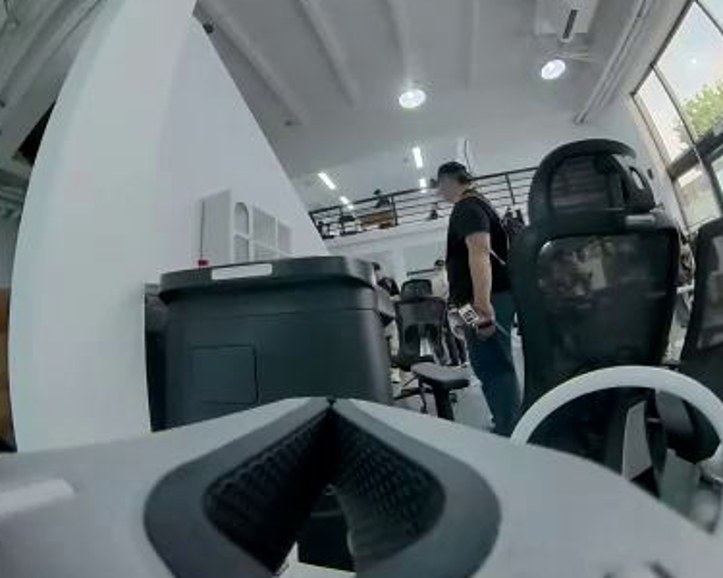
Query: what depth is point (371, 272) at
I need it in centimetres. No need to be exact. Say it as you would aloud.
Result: Sixty-four centimetres.
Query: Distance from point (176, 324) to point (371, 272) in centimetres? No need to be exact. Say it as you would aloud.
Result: Forty-six centimetres.
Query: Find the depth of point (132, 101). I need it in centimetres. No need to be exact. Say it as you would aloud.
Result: Forty-eight centimetres.
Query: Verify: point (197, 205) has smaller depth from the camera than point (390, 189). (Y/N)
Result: Y.
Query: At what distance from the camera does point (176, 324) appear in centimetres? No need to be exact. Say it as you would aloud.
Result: Fifty-nine centimetres.
